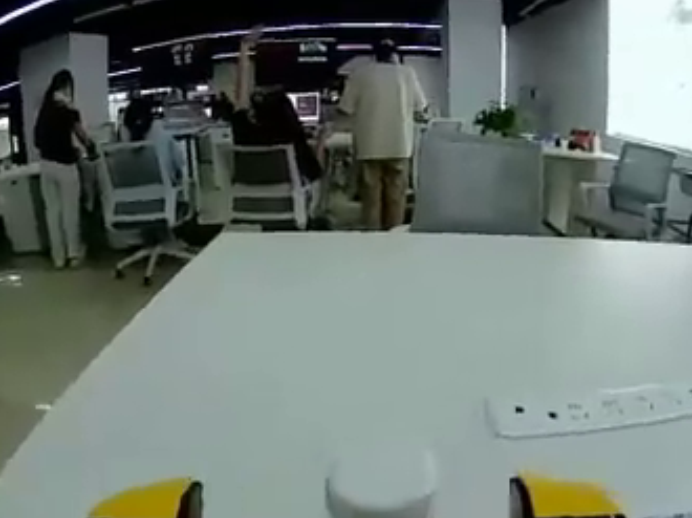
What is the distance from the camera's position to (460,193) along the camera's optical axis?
149.0 cm

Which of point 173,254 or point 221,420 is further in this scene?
point 173,254

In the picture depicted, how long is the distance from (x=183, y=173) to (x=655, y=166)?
10.349 feet

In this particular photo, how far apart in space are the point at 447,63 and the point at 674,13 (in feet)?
9.91

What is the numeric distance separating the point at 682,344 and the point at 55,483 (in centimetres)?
73.3

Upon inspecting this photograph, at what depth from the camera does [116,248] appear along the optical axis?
3346mm

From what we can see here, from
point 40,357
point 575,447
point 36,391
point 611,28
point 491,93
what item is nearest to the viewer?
point 575,447

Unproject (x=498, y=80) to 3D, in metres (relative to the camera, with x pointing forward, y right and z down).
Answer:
(5.133, 1.925, -2.313)

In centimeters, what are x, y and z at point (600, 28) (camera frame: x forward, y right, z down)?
(362.4, 263.0, -247.4)

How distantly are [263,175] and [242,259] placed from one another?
68.53 inches

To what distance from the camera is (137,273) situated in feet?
9.47

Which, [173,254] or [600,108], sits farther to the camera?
[600,108]

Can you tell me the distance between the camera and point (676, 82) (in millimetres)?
2617

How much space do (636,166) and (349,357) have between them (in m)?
2.89

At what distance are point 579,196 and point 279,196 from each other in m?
2.08

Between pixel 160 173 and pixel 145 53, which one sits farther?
pixel 145 53

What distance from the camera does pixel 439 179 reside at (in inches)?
59.05

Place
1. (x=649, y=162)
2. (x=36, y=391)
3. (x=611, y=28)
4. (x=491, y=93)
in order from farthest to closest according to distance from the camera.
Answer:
(x=491, y=93) → (x=611, y=28) → (x=649, y=162) → (x=36, y=391)

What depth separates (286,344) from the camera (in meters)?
0.51

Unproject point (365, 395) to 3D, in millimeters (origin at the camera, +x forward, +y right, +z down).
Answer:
(418, 19, 132)

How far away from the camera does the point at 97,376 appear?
43.9cm

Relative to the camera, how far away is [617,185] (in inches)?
101.69

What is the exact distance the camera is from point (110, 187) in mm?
2522
